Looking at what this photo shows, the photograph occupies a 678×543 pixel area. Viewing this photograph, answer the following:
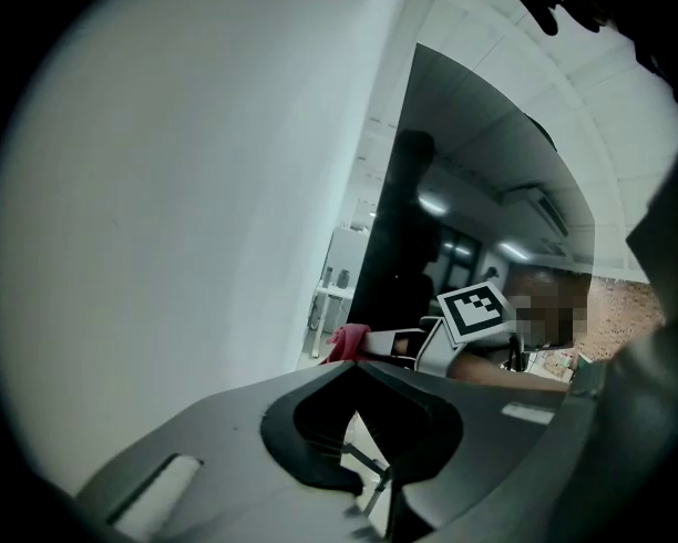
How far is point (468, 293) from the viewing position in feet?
0.487

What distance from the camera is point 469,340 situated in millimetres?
108

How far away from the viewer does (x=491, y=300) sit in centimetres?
12.5

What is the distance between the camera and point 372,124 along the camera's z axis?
5.491 feet

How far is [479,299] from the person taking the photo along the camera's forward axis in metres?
0.134

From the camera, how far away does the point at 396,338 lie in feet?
0.596

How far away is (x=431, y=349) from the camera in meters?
0.130

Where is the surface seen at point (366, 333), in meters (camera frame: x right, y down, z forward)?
(0.037, 0.085, 0.219)

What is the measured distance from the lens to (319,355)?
5.318 ft

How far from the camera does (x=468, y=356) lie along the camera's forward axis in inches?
4.56
